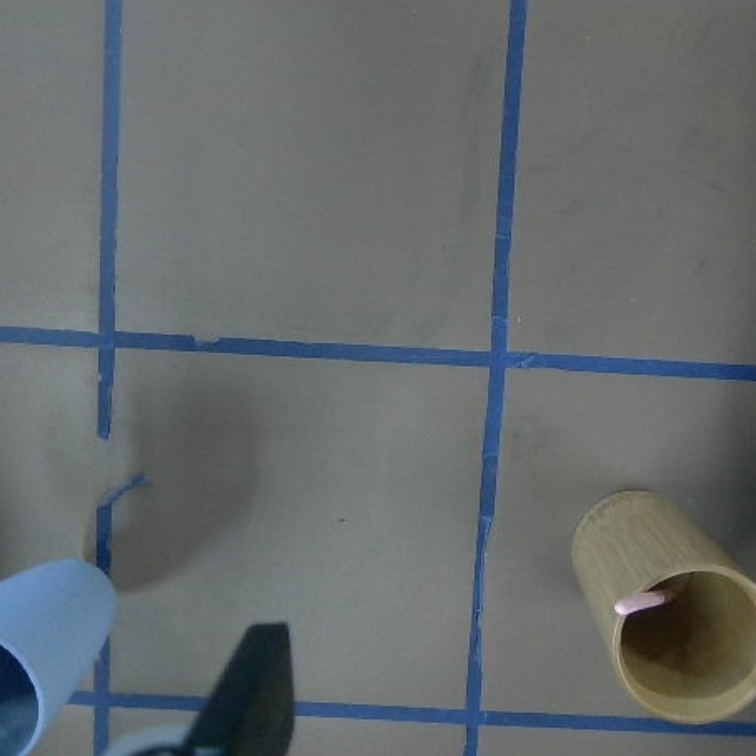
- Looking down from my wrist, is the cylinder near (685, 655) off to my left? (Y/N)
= N
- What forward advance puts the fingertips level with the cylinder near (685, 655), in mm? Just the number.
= 265
